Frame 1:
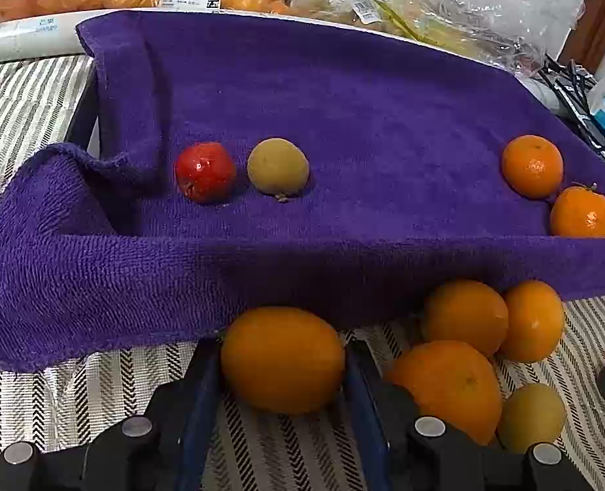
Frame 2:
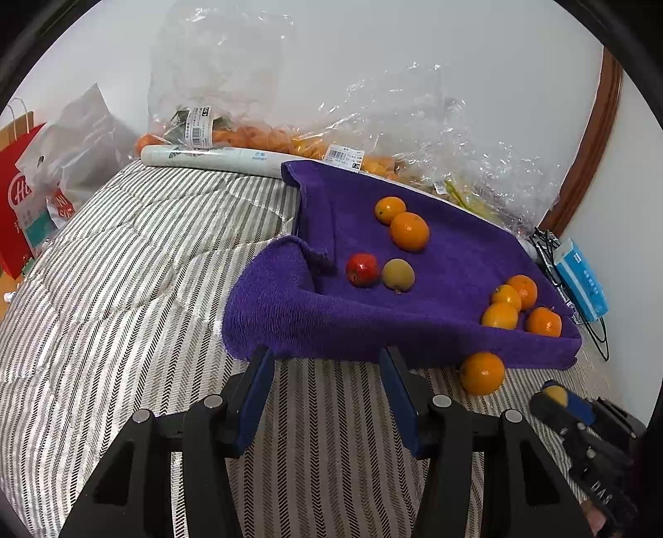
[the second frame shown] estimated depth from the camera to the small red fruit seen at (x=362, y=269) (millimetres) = 178
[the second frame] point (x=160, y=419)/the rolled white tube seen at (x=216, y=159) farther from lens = rolled white tube seen at (x=216, y=159)
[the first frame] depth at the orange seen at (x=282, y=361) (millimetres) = 104
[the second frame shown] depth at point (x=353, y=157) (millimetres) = 334
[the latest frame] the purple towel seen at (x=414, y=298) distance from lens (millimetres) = 199
